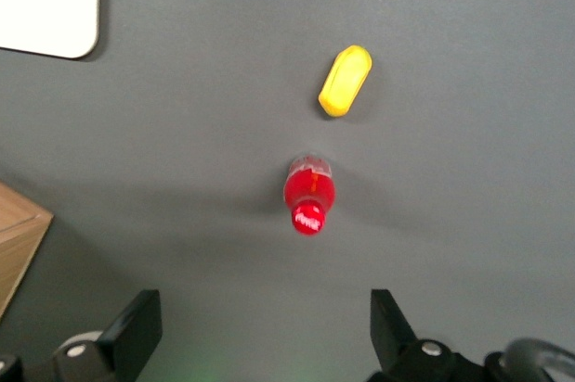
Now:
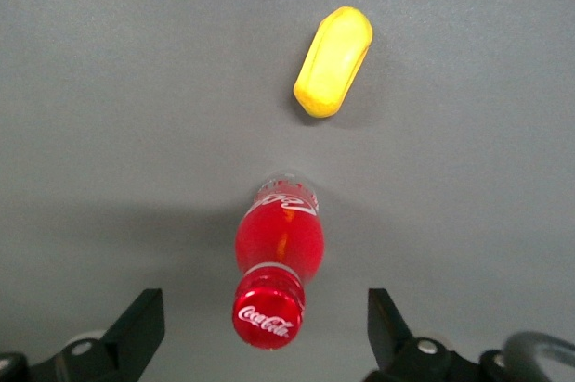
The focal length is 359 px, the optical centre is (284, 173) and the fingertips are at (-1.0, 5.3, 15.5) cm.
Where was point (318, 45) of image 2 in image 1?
[335, 72]
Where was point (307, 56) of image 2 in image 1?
[328, 77]
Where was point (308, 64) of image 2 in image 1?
[329, 83]
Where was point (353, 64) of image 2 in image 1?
[357, 84]
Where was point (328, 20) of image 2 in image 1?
[343, 55]
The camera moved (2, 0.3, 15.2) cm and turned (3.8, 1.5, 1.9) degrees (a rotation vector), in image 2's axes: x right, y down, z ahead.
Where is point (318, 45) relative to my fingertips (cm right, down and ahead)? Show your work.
In image 1: (335, 72)
Lens distortion: small
With the camera's turn undone = (335, 72) rotated by (-3.8, -1.5, -1.9) degrees = (322, 96)
Disparity in y = 96 − 45 = 51 px
Pixels from centre = 96 − 173 = -77 px
Depth = (focal length × move down − pixels from centre × move ahead) ÷ disparity = (359 × 0.3 − (-77) × 15.2) ÷ 51 = (107.7 − (-1170.4)) ÷ 51 = 1278.1 ÷ 51 = 25.1 cm
Right of the camera = (x − centre x) × depth ÷ focal length = (318 − 284) × 25.1 ÷ 359 = 2.4 cm
Down from the camera = (y − centre y) × depth ÷ focal length = (45 − 173) × 25.1 ÷ 359 = -8.9 cm
Offset = (right, down, depth) − fingertips = (2.4, -8.9, 25.1) − (-1.0, 5.3, 15.5) = (3.4, -14.2, 9.6) cm
Would the fingertips close on that exact spot? no
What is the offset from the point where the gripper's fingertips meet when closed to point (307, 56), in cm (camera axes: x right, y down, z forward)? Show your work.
In image 1: (328, 77)
Lens distortion: small
With the camera's turn undone = (328, 77) rotated by (-3.8, -1.5, -1.9) degrees = (315, 101)
Disparity in y = 101 − 56 = 45 px
Pixels from centre = 101 − 173 = -72 px
Depth = (focal length × move down − pixels from centre × move ahead) ÷ disparity = (359 × 0.3 − (-72) × 15.2) ÷ 45 = (107.7 − (-1094.4)) ÷ 45 = 1202.1 ÷ 45 = 26.7 cm
Right of the camera = (x − centre x) × depth ÷ focal length = (307 − 284) × 26.7 ÷ 359 = 1.7 cm
Down from the camera = (y − centre y) × depth ÷ focal length = (56 − 173) × 26.7 ÷ 359 = -8.7 cm
Offset = (right, down, depth) − fingertips = (1.7, -8.7, 26.7) − (-1.0, 5.3, 15.5) = (2.7, -14.0, 11.2) cm
Would the fingertips close on that exact spot? no
